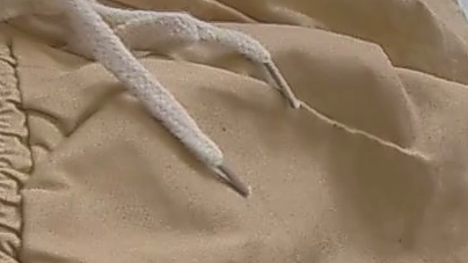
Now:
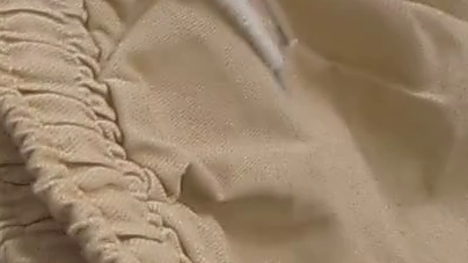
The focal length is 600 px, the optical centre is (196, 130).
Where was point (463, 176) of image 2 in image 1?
[440, 229]
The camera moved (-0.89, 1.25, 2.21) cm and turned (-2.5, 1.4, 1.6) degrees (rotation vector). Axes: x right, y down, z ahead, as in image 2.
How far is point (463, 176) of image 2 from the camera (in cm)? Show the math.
In image 1: (440, 229)
Lens distortion: too large to triangulate
Estimated depth ≈ 26.6 cm
